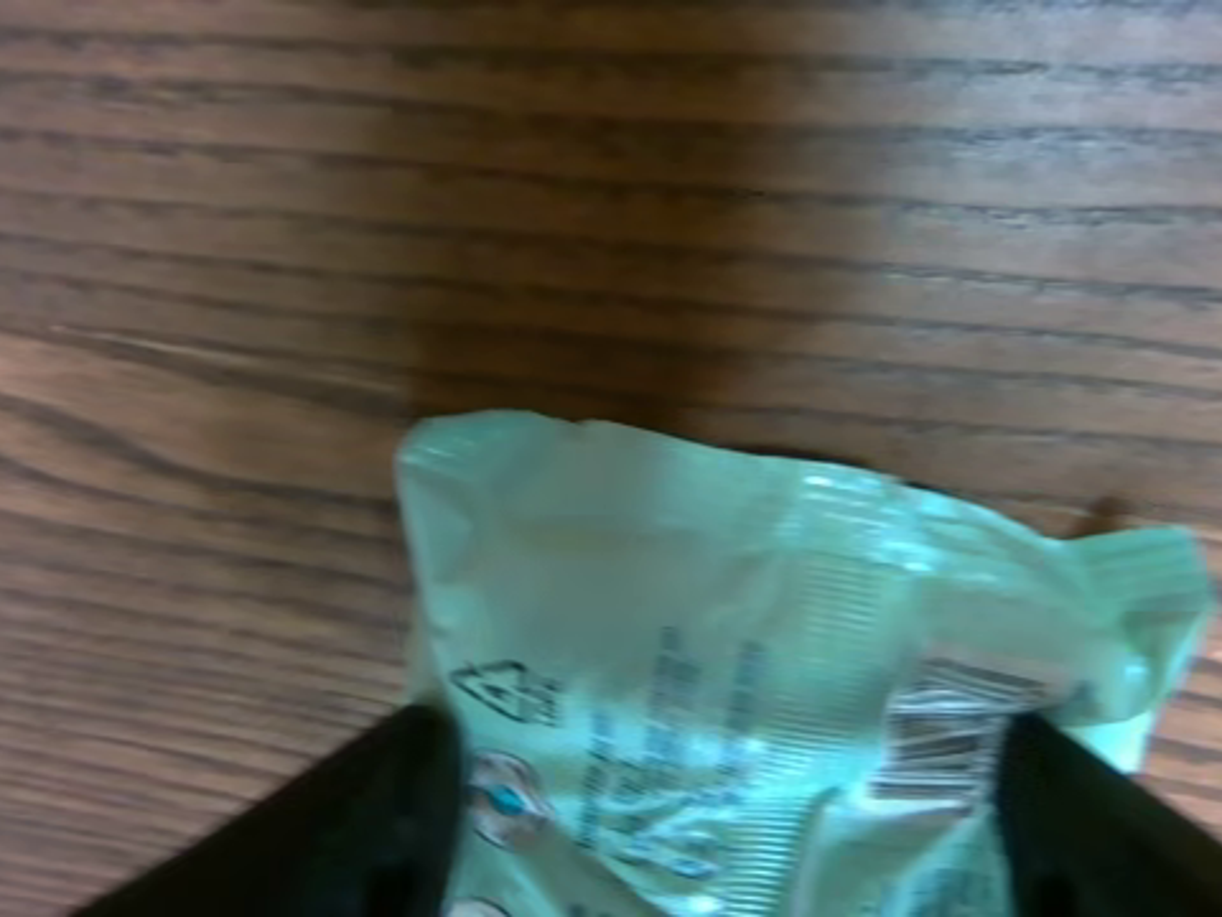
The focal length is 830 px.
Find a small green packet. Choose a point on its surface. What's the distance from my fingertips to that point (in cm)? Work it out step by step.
Where the fingertips would meet: at (712, 753), depth ~ 9.5 cm
Small green packet: at (737, 638), depth ~ 8.7 cm
Ahead = object depth - fingertip depth = 8.7 - 9.5 = -0.8 cm
Right of the fingertips ~ 0.3 cm
Down from the fingertips ~ -1.5 cm
Distance = sqrt(ahead**2 + right**2 + down**2) = sqrt((-0.8)**2 + 0.3**2 + (-1.5)**2) = 1.7 cm
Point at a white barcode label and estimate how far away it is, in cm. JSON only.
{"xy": [958, 701], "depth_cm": 9.0}
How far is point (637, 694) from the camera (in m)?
0.09
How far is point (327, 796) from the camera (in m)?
0.07
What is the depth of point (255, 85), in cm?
7.8
